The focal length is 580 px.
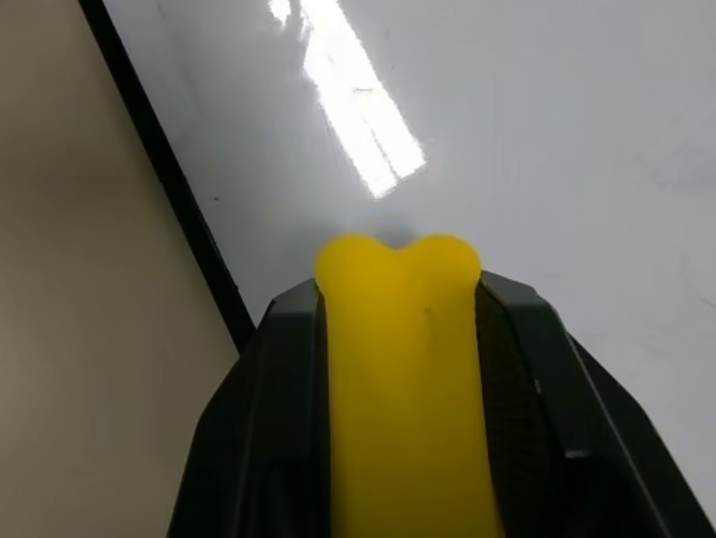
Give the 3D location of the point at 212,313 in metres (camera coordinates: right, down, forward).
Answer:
(-0.028, 0.009, 0.111)

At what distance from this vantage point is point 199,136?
114mm

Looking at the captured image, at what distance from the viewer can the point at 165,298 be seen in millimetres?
106

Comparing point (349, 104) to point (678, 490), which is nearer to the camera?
point (678, 490)

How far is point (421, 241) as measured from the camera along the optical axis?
0.306ft

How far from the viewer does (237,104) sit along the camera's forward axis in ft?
0.380

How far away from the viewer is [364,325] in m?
0.088

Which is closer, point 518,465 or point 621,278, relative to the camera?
point 518,465

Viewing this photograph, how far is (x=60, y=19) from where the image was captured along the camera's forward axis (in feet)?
0.378

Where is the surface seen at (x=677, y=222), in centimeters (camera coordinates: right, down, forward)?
(6.5, -0.9, 11.8)

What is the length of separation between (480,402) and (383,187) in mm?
50

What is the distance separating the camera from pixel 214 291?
0.370ft

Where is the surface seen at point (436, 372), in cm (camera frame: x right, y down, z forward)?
(1.1, 1.5, 8.5)

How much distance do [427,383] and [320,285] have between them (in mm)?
22

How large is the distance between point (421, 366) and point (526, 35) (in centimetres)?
7.8

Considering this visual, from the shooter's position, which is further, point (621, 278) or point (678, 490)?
point (621, 278)

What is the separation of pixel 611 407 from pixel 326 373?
37mm

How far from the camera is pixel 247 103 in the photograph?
0.380ft

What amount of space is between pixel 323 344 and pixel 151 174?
2.27 inches

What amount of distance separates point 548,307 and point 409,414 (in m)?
0.024

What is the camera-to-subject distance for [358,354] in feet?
0.281
